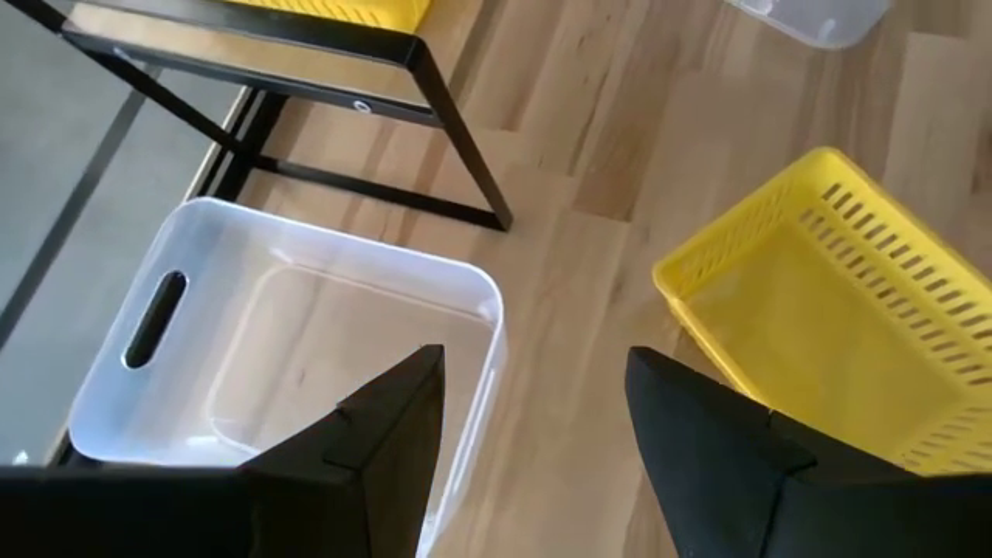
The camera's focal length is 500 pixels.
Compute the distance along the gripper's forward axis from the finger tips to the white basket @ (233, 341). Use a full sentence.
Projected onto the approach axis, the distance from the fingertips to the white basket @ (233, 341) comes to 20.6 centimeters.
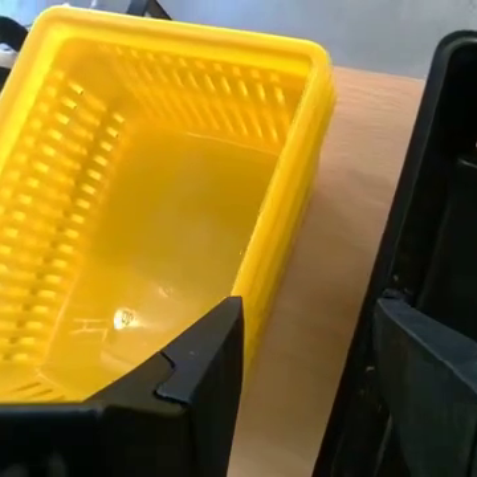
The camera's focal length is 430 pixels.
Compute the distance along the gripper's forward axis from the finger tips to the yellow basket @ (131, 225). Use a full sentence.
Projected onto the approach axis, the distance from the fingertips to the yellow basket @ (131, 225) comes to 9.4 centimeters.
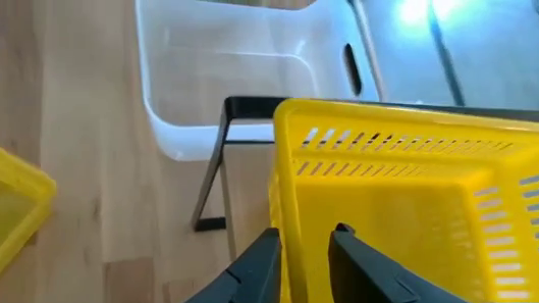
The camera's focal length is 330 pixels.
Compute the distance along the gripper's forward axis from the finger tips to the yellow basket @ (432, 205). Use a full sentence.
Projected onto the approach axis, the distance from the fingertips to the yellow basket @ (432, 205) comes to 7.7 centimeters.
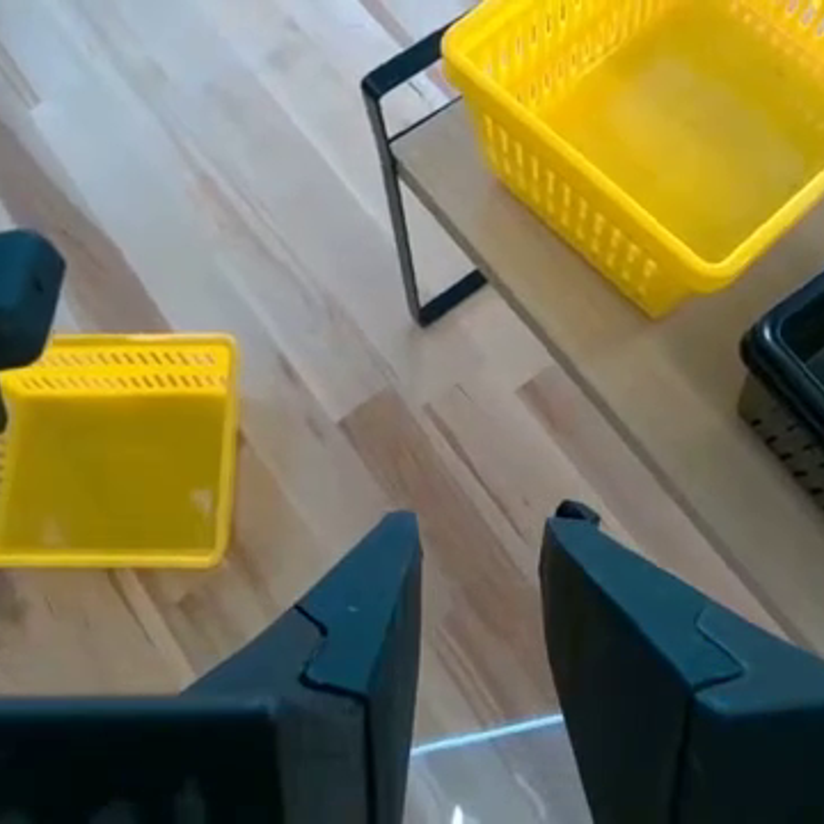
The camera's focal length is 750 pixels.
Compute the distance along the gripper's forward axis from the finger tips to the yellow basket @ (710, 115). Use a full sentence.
Projected onto the approach axis, the distance from the fingertips to the yellow basket @ (710, 115) comes to 20.7 centimeters.
